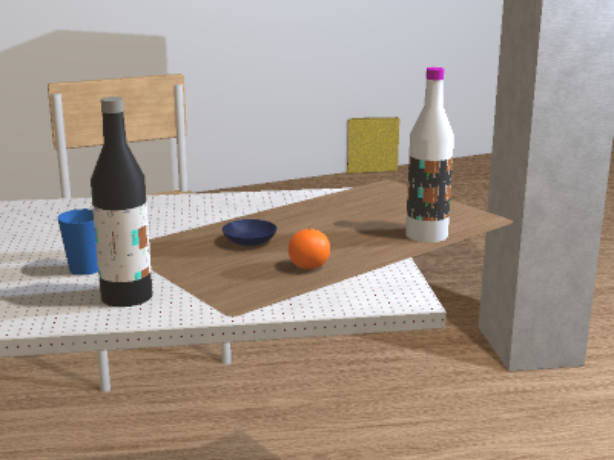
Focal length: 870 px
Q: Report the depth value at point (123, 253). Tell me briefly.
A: It's about 4.1 feet away.
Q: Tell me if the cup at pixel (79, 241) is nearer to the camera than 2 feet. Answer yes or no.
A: No
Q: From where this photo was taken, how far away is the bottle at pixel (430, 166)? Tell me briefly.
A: The depth is 4.8 feet.
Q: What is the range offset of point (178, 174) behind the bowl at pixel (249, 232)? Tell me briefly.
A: 4.4 feet.
